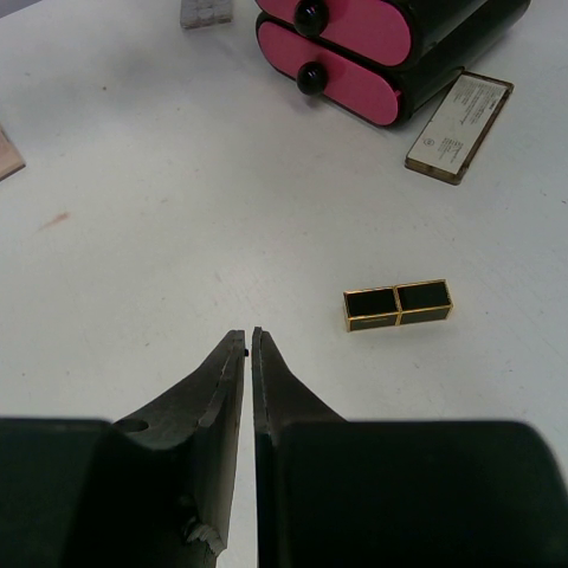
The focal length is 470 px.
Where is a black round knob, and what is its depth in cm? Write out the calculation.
Pixel: (305, 24)
Edges: (294, 18), (328, 18)
Size in pixels = 328 - 294 = 34 px
Real size ~ 2.9 cm
Distance from the camera = focal length * real size / size in pixels = 470 * 2.9 / 34 = 40.1 cm
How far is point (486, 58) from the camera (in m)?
0.468
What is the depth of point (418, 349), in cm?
33.3
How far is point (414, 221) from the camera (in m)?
0.386
